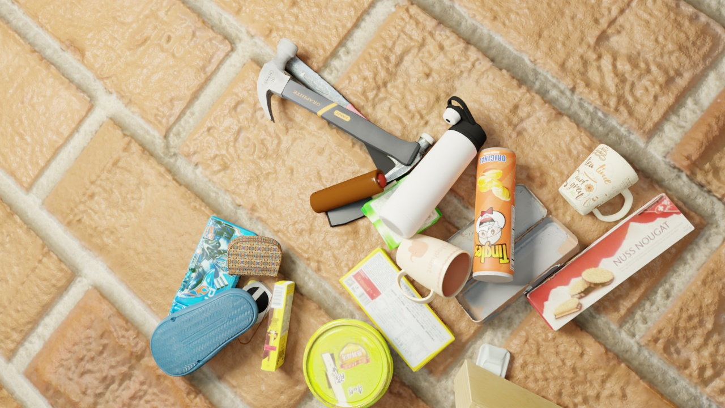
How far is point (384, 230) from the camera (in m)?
0.879
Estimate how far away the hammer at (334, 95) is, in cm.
93.4
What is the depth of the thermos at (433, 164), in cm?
85.1
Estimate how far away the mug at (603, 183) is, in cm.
84.7
